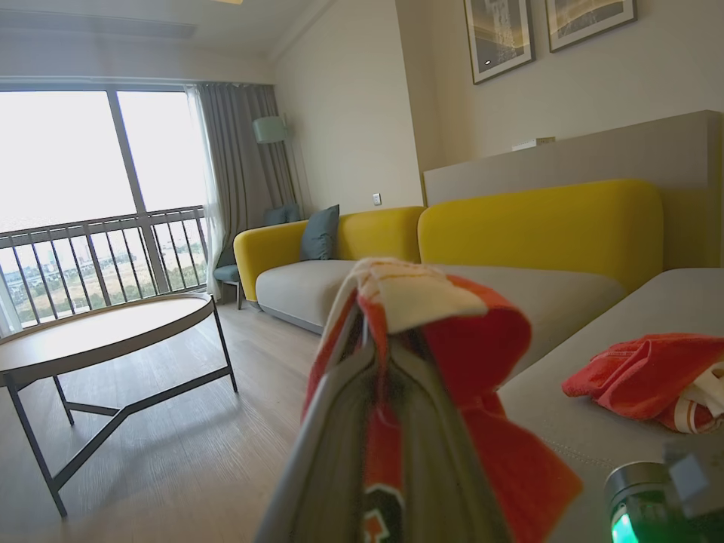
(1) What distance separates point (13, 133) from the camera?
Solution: 257 cm
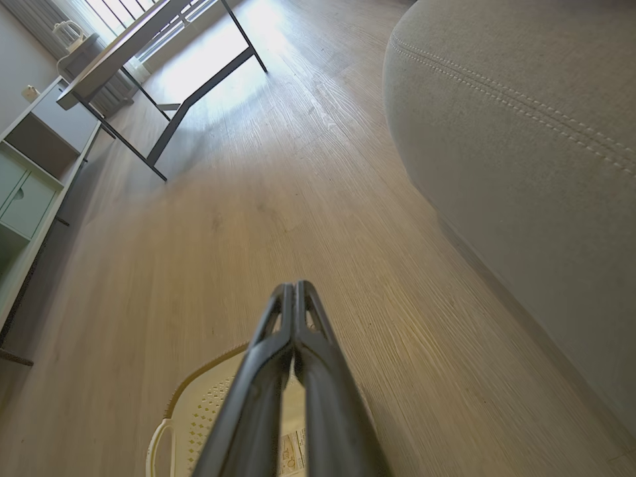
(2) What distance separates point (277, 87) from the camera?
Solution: 133 cm
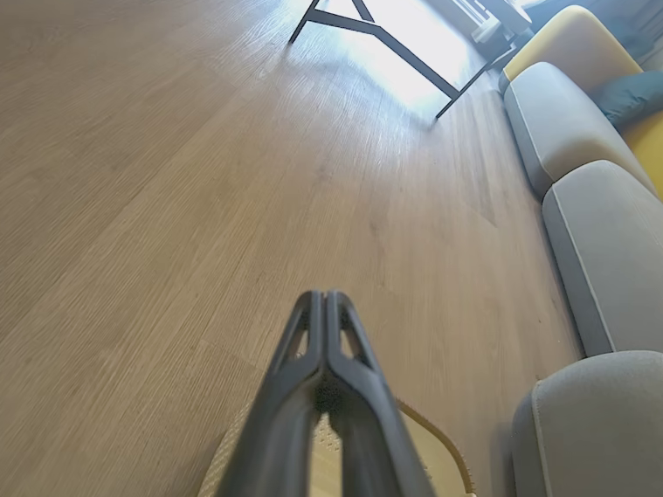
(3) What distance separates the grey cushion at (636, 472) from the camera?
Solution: 55 cm
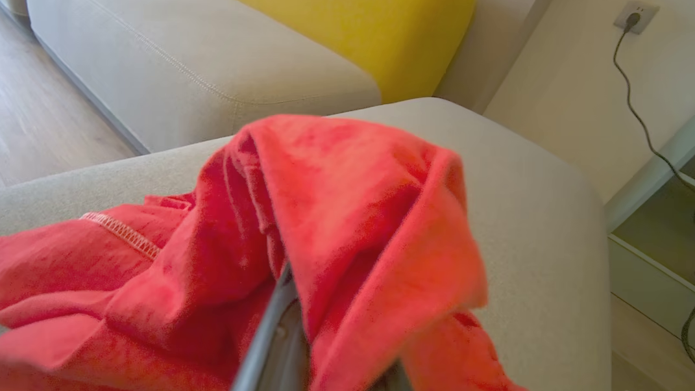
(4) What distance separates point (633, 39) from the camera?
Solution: 89 cm
